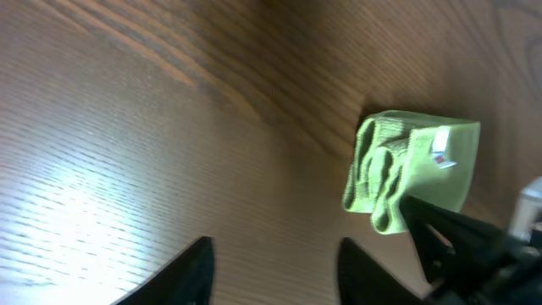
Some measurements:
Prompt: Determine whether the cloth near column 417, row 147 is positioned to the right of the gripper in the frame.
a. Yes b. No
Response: a. Yes

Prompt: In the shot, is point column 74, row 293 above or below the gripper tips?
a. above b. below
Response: b. below

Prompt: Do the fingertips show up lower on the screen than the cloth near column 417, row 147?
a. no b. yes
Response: b. yes

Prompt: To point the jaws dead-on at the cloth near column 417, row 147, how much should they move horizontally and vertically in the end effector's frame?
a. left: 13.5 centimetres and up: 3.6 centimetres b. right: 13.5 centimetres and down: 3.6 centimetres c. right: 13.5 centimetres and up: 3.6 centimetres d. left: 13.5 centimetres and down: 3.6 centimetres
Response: b. right: 13.5 centimetres and down: 3.6 centimetres

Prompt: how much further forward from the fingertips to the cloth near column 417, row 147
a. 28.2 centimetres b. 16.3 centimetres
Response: b. 16.3 centimetres

